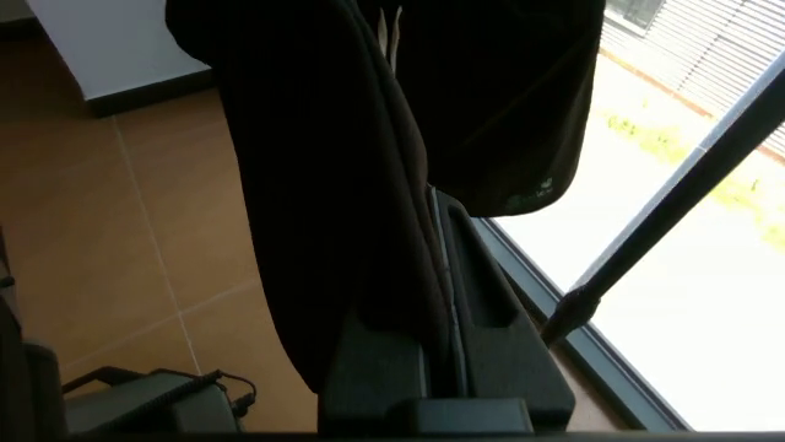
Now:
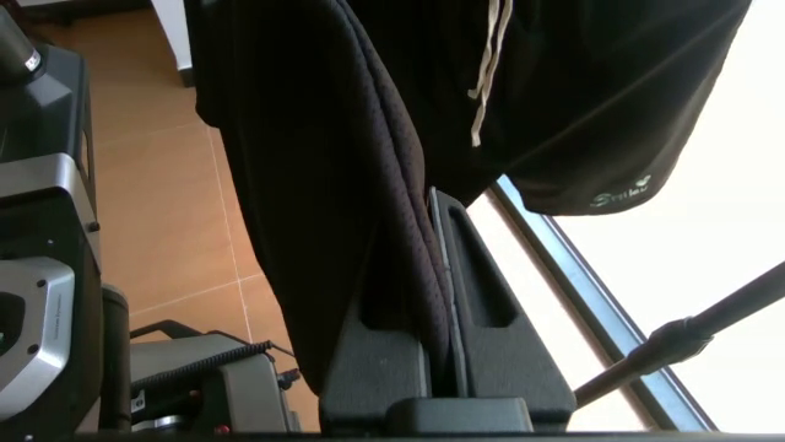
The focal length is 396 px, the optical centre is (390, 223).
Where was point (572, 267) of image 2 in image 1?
[504, 255]
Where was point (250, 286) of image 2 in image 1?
[193, 318]
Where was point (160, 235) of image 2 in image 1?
[84, 278]
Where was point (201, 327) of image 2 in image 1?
[143, 368]
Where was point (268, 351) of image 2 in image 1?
[218, 381]
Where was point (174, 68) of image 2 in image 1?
[80, 99]
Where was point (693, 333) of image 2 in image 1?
[585, 300]
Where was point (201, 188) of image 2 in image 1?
[127, 223]
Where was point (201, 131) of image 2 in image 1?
[119, 164]
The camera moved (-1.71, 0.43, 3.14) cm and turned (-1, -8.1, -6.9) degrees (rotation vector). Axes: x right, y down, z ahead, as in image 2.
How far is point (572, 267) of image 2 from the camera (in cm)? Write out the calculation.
In image 1: (504, 255)
Lens distortion: small
Corrected for the turn = (504, 255) rotated by (1, 8.1, 6.9) degrees = (563, 267)
Disparity in x = 563 − 572 = -9 px, too small to triangulate
Depth ≈ 123.2 cm
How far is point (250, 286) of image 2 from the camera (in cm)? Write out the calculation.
In image 1: (193, 318)
Lens distortion: small
Corrected for the turn = (193, 318) rotated by (1, 8.1, 6.9) degrees = (250, 286)
Disparity in x = 250 − 250 = 0 px, too small to triangulate
Depth ≈ 124.7 cm
